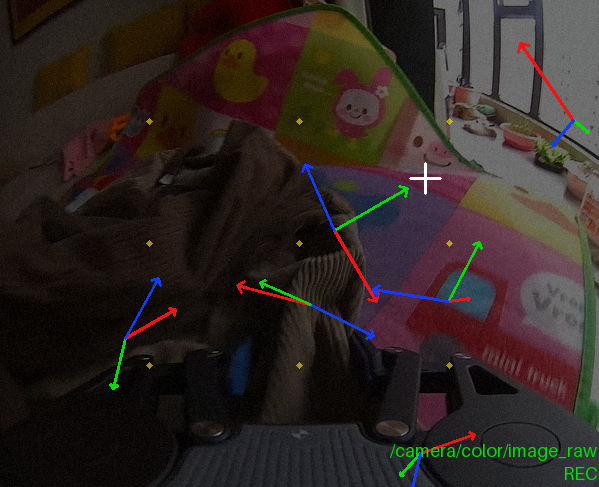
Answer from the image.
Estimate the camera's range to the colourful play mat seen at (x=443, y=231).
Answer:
I'd say 22.8 cm.
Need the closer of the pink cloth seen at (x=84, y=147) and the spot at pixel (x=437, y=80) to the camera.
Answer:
The pink cloth seen at (x=84, y=147) is the nearer one.
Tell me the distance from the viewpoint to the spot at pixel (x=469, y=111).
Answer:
It's roughly 240.5 cm from the lens.
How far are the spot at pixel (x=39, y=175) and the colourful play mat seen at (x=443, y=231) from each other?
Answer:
Roughly 132.1 cm in a straight line.
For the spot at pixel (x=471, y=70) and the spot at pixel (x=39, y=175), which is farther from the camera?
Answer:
the spot at pixel (x=471, y=70)
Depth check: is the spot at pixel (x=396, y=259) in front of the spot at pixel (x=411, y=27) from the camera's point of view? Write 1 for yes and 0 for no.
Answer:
1
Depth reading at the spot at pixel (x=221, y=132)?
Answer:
I'd say 55.2 cm.
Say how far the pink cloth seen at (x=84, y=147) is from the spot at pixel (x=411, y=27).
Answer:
approx 114.3 cm
